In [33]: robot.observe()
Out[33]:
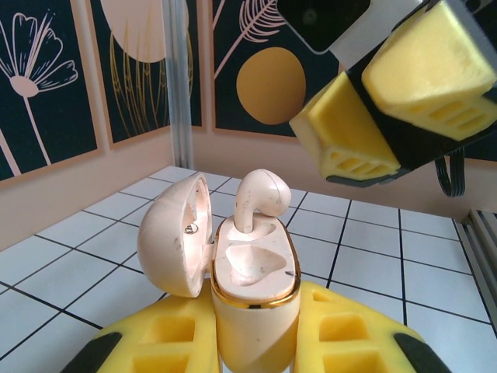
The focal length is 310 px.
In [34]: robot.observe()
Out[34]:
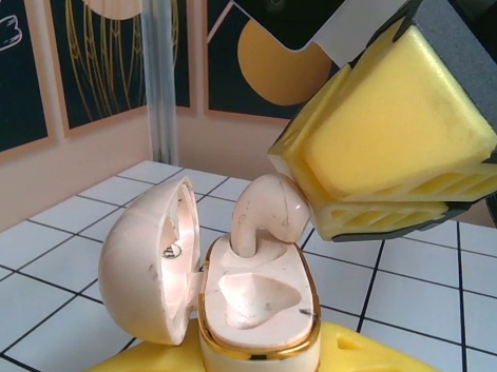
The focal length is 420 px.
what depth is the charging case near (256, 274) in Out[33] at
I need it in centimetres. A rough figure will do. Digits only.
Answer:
8
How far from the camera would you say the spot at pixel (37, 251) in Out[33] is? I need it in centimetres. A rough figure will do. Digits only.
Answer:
50
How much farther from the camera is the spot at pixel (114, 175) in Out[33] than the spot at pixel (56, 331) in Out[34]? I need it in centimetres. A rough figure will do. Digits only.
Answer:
28
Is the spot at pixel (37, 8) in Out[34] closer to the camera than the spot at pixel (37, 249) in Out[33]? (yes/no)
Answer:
No.
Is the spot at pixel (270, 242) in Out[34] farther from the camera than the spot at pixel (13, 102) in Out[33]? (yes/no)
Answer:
No.
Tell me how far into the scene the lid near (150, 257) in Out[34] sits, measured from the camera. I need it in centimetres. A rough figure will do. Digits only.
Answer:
7
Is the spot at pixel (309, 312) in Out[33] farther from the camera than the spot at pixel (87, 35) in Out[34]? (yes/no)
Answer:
No.
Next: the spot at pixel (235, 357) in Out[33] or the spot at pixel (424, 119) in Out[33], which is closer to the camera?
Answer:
spot at pixel (235, 357) in Out[33]
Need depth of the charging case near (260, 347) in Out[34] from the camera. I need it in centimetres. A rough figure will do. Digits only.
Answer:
6
